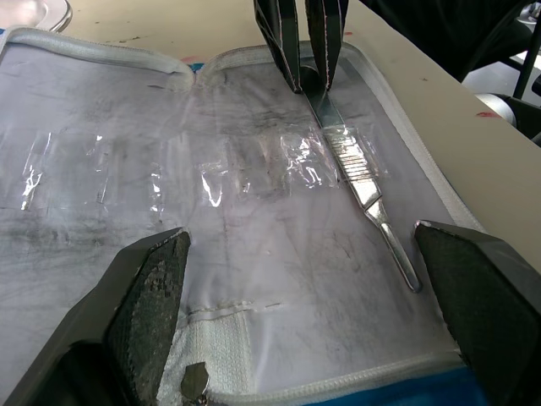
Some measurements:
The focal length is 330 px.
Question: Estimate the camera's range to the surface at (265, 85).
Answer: 15.5 cm.

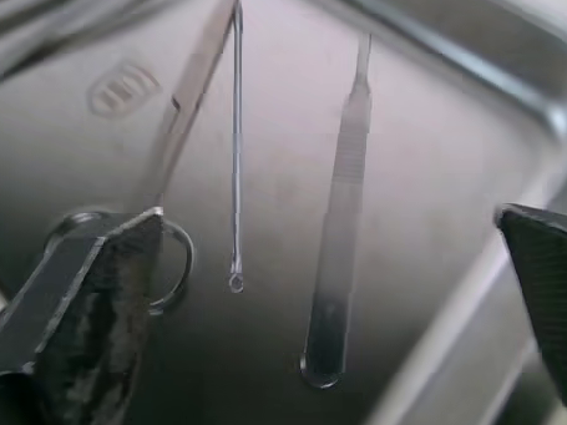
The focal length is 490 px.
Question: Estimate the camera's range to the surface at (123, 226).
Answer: 8.0 cm.

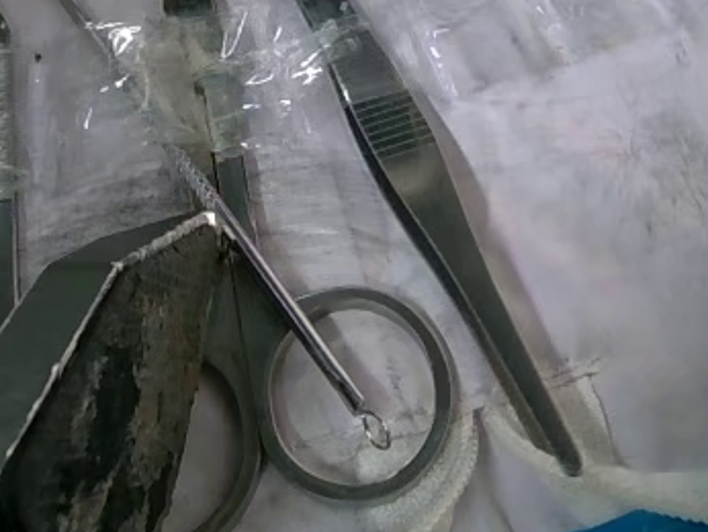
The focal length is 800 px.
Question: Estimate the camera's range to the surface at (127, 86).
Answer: 12.9 cm.

